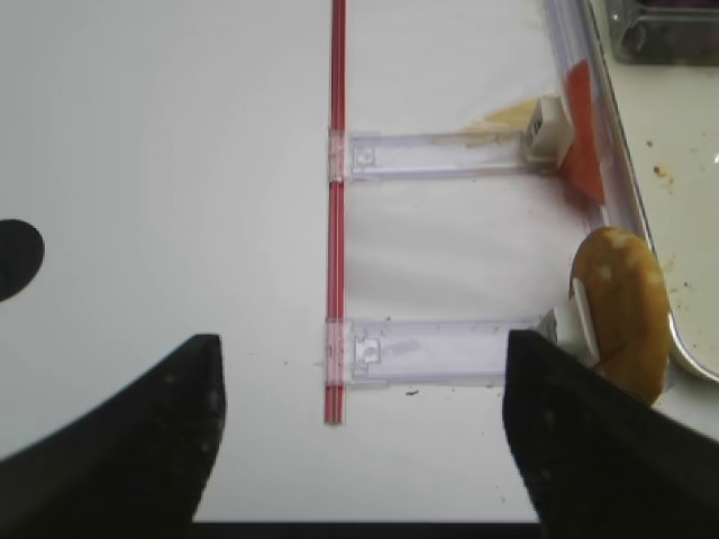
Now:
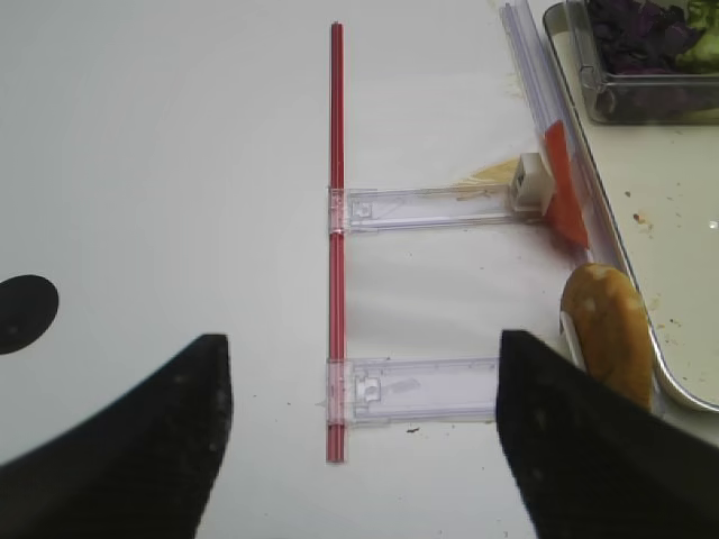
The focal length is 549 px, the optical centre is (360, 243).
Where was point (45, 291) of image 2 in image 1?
[29, 237]
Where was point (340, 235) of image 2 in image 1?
[341, 183]
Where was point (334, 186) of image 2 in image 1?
[334, 128]
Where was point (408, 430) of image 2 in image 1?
[407, 393]
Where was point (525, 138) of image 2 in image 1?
[543, 77]
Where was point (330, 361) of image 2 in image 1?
[329, 320]
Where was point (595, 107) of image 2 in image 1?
[622, 43]
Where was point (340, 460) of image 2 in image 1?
[338, 422]
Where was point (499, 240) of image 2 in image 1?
[509, 193]
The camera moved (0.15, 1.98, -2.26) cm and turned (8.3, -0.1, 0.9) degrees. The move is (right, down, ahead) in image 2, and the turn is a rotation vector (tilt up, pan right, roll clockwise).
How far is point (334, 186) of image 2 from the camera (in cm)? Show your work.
Match in image 1: (334, 128)
Lens distortion: small
Corrected for the turn = (334, 128) rotated by (-8.3, 0.1, -0.9) degrees = (334, 210)
Shift in y = 210 − 186 = 24 px
Pixels from centre = 210 − 243 = -33 px
Depth = (focal length × move down − pixels from centre × move ahead) ÷ shift = (549 × 1.98 − (-33) × (-2.26)) ÷ 24 = (1087.02 − 74.58) ÷ 24 = 1012.44 ÷ 24 = 42.2 cm
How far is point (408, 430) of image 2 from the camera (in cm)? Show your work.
Match in image 1: (407, 393)
Lens distortion: small
Corrected for the turn = (407, 393) rotated by (-8.3, 0.1, -0.9) degrees = (414, 482)
Shift in y = 482 − 430 = 52 px
Pixels from centre = 482 − 243 = 239 px
Depth = (focal length × move down − pixels from centre × move ahead) ÷ shift = (549 × 1.98 − 239 × (-2.26)) ÷ 52 = (1087.02 − (-540.14)) ÷ 52 = 1627.16 ÷ 52 = 31.3 cm
